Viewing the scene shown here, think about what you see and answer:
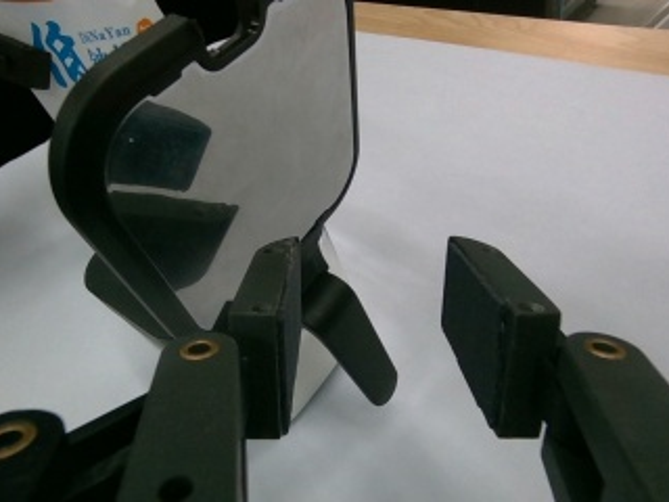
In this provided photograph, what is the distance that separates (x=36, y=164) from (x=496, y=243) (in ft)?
1.43

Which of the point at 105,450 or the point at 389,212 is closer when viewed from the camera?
the point at 105,450

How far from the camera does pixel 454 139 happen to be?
292 millimetres

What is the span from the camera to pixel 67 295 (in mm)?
293

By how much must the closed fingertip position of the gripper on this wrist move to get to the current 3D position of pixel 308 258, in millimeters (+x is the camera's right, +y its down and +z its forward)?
(-17, -4, 17)

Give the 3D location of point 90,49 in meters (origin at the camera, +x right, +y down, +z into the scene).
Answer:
(-0.133, -0.110, 0.248)

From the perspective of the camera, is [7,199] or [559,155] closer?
[559,155]

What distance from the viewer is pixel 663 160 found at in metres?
0.23

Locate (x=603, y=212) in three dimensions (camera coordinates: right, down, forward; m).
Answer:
(0.132, -0.019, 0.221)

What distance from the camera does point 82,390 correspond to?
0.776ft

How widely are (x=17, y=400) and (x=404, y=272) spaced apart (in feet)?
0.71

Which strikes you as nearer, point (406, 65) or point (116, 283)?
point (116, 283)

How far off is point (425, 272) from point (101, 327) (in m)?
0.19

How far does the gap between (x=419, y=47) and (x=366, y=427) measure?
329 mm

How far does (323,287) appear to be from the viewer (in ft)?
0.46

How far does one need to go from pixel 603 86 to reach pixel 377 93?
156mm

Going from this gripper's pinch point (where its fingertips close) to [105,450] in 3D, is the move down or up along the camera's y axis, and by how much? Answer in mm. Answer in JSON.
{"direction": "down", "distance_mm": 22}

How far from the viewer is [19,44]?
245 mm

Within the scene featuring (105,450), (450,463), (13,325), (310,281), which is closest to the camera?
(105,450)

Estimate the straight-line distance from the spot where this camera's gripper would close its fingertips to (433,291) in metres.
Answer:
0.11

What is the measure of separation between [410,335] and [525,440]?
62 mm

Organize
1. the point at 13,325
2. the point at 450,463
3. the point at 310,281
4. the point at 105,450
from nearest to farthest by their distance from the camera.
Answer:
the point at 105,450 → the point at 310,281 → the point at 450,463 → the point at 13,325

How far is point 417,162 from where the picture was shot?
286mm

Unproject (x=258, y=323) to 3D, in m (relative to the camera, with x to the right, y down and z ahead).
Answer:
(-0.012, 0.012, 0.073)

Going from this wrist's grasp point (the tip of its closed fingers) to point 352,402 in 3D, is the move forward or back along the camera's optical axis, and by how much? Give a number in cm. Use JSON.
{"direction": "forward", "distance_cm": 7.9}

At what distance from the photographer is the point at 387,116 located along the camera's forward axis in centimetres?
33.0

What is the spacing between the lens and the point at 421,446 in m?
0.17
